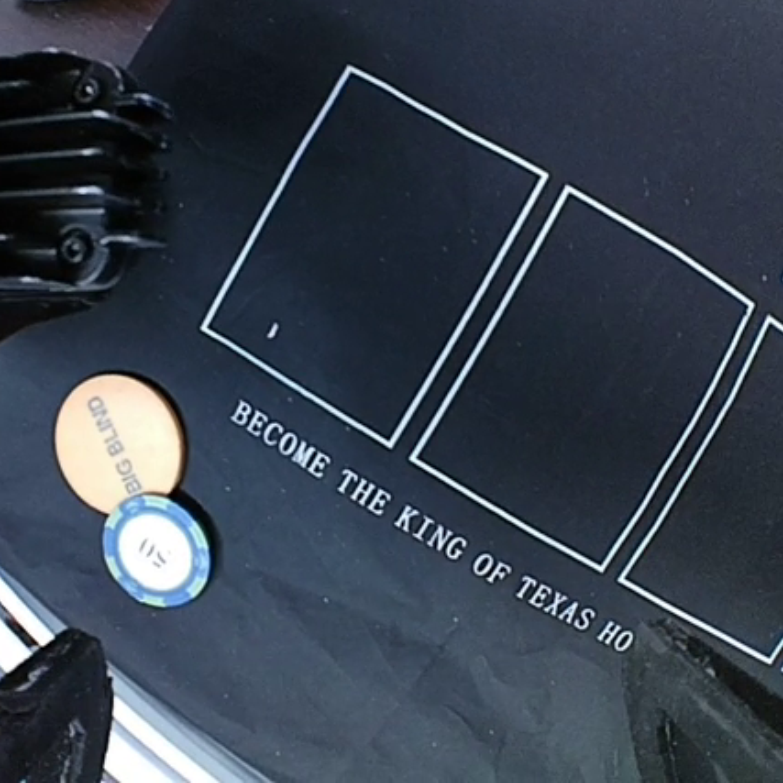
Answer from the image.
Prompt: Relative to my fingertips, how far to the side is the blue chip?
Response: left: 69 millimeters

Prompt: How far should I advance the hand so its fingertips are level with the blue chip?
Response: 85 millimeters

